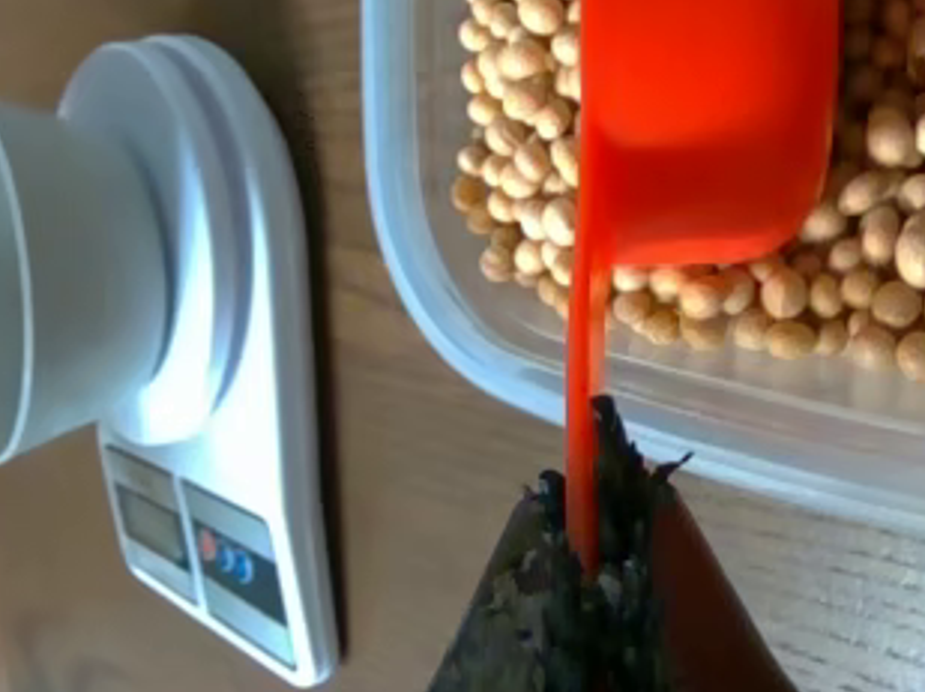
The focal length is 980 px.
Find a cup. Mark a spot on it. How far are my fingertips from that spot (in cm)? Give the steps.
Where the fingertips would meet: at (569, 579), depth ≈ 9.5 cm
Cup: at (46, 271), depth ≈ 27.2 cm
Ahead = object depth − fingertip depth = 27.2 − 9.5 = 17.7 cm
Right of the fingertips ≈ -14.8 cm
Down from the fingertips ≈ -2.1 cm
Total distance = √(ahead² + right² + down²) = √(17.7² + (-14.8)² + (-2.1)²) = 23.2 cm
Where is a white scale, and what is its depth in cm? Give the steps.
Pixel: (211, 456)
Opposite edges: (167, 38), (238, 648)
Size in pixels = √((238 − 167)² + (648 − 38)²) = 614 px
Real size ≈ 21.9 cm
Depth = focal length × real size / size in pixels = 980 × 21.9 / 614 = 35.0 cm
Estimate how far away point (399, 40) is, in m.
0.167
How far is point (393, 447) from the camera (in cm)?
29.9
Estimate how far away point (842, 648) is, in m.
0.195
